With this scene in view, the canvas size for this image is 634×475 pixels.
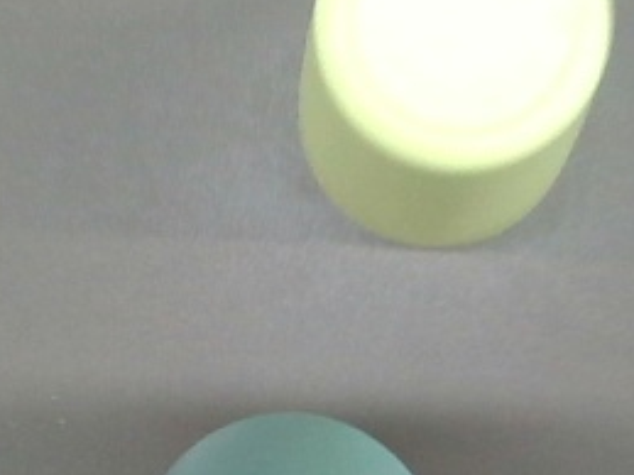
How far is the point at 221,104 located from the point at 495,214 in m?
0.09

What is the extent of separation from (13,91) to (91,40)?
2.6 cm

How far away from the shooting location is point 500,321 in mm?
262

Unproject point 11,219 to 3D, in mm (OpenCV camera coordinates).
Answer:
(-87, -5, 272)

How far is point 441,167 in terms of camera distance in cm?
18.9

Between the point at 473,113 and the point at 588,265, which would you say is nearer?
the point at 473,113

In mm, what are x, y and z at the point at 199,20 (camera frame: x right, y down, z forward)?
(-33, -59, 274)

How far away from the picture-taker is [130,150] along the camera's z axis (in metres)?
0.27

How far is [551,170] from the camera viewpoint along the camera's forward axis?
0.746 feet

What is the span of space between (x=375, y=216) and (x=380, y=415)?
5.7 cm

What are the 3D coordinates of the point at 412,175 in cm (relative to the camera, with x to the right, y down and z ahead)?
(1.9, -1.2, 19.6)

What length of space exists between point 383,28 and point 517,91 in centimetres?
2.8

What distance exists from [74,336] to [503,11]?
0.498ft

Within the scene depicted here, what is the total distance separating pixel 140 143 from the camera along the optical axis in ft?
0.89

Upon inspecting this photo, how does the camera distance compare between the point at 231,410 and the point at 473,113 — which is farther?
the point at 231,410

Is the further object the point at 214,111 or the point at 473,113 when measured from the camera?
the point at 214,111

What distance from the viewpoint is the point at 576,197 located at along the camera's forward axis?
264mm

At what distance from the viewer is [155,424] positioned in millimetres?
265

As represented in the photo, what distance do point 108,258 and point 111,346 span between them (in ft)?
0.08

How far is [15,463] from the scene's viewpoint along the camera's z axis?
267 millimetres

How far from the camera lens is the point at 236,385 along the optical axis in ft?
0.87
